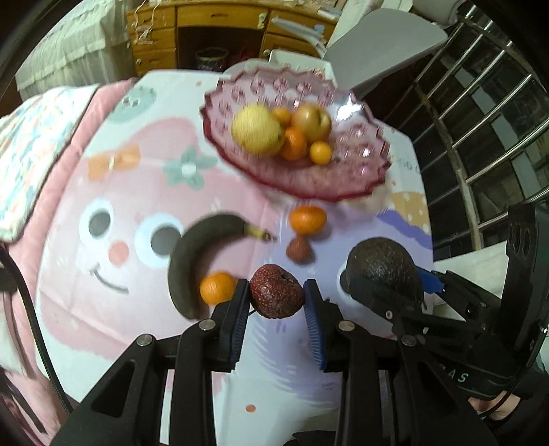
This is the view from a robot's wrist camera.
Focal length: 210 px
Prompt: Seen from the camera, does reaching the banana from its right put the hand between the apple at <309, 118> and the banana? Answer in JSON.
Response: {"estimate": "yes"}

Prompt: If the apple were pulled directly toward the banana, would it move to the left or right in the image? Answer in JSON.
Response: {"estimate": "left"}

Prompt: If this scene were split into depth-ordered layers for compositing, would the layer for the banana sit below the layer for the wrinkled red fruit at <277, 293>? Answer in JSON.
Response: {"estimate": "yes"}

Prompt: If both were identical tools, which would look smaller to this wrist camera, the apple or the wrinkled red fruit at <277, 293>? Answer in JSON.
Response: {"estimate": "the apple"}

